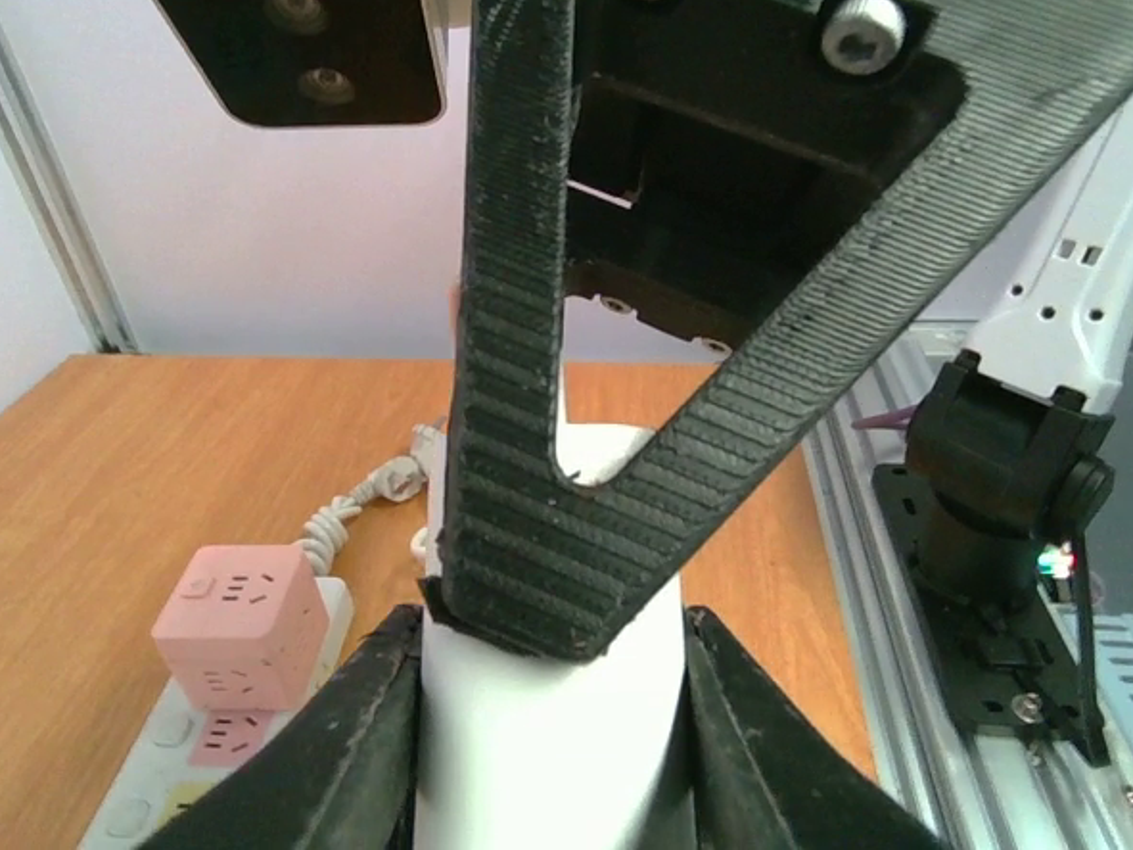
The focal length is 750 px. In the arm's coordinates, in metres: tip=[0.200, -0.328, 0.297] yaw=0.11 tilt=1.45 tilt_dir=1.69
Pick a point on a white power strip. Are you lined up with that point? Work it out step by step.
White power strip: pixel (186, 749)
Going straight down, the gripper lands at: (554, 650)
Offset right in the picture: about -0.202 m
Offset up in the picture: about 0.143 m, ignoring height (the point only appears below the landing spot because of the viewpoint)
Picture right, in the arm's axes = (cos(yaw), sin(yaw)) = (cos(0.11), sin(0.11)) = (0.994, 0.110)
Picture up, in the arm's axes = (-sin(yaw), cos(yaw)) = (-0.110, 0.994)
Move = offset right * picture right + offset up * picture up = -0.202 * (0.994, 0.110) + 0.143 * (-0.110, 0.994) = (-0.217, 0.120) m
Goal = tip + move = (0.200, -0.328) + (-0.217, 0.120) = (-0.017, -0.208) m
Length of the move = sqrt((-0.217)^2 + 0.120^2) = 0.248 m
Lined up (within 0.02 m)? 0.248 >= 0.02, so no
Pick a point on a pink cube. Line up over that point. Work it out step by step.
Pink cube: pixel (238, 630)
Going straight down, the gripper lands at: (554, 650)
Offset right in the picture: about -0.165 m
Offset up in the picture: about 0.166 m
Picture right, in the arm's axes = (cos(yaw), sin(yaw)) = (cos(0.11), sin(0.11)) = (0.994, 0.110)
Picture up, in the arm's axes = (-sin(yaw), cos(yaw)) = (-0.110, 0.994)
Move = offset right * picture right + offset up * picture up = -0.165 * (0.994, 0.110) + 0.166 * (-0.110, 0.994) = (-0.182, 0.147) m
Goal = tip + move = (0.200, -0.328) + (-0.182, 0.147) = (0.018, -0.181) m
Length of the move = sqrt((-0.182)^2 + 0.147^2) = 0.234 m
Lined up to begin with (within 0.02 m)? 0.234 >= 0.02, so no
